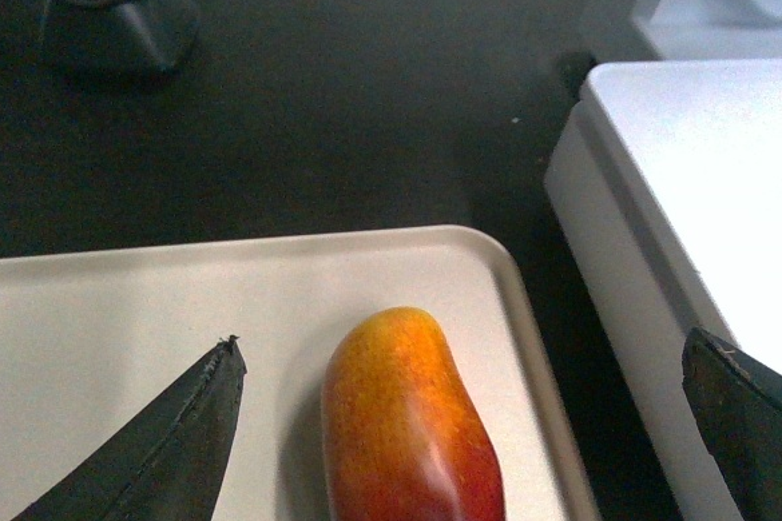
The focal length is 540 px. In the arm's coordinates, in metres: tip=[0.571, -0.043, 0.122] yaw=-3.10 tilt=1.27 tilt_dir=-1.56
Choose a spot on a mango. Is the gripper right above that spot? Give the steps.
Mango: at (411, 437)
Where the gripper would land: (421, 498)
Gap right in the picture ≈ -0.003 m
Gap up in the picture ≈ 0.018 m
Picture right, in the arm's axes = (cos(yaw), sin(yaw)) = (cos(-3.10), sin(-3.10)) = (-0.999, -0.042)
Picture up, in the arm's axes = (-sin(yaw), cos(yaw)) = (0.042, -0.999)
Move = gap right × picture right + gap up × picture up = -0.003 × (-0.999, -0.042) + 0.018 × (0.042, -0.999) = (0.004, -0.018) m
Goal = tip + move = (0.571, -0.043) + (0.004, -0.018) = (0.575, -0.061) m
Distance to move = √(0.004² + (-0.018)²) = 0.018 m
Lined up (within 0.02 m)? 0.018 < 0.02, so yes
